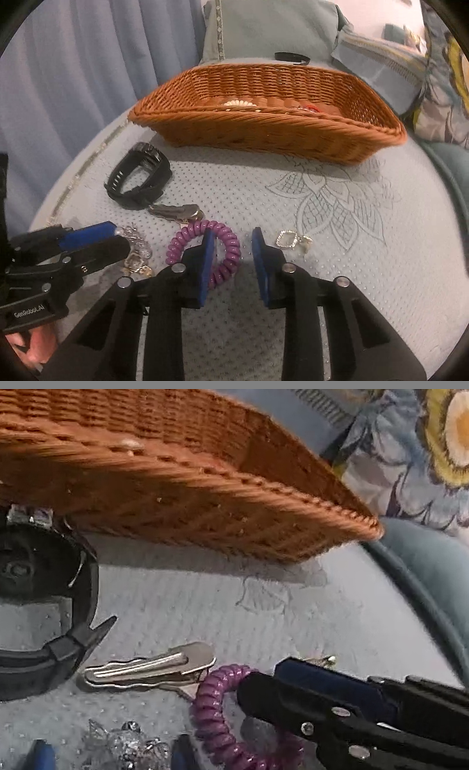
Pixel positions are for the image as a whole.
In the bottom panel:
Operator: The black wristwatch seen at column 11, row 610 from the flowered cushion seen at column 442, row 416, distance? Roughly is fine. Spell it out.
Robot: five hundred thirty-nine millimetres
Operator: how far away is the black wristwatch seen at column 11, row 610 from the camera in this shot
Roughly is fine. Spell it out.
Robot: one hundred forty-eight millimetres
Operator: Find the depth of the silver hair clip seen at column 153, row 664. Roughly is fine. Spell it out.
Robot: one hundred fifty-nine millimetres
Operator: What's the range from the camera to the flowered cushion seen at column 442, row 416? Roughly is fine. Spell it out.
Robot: four hundred seventy-eight millimetres
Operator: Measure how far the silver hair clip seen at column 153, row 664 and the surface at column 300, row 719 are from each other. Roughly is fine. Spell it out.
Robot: fifty-nine millimetres
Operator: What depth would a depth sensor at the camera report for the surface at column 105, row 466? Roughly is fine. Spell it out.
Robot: one hundred fifty-three millimetres
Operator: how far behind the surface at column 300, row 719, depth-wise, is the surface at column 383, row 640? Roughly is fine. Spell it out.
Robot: one hundred sixty-eight millimetres
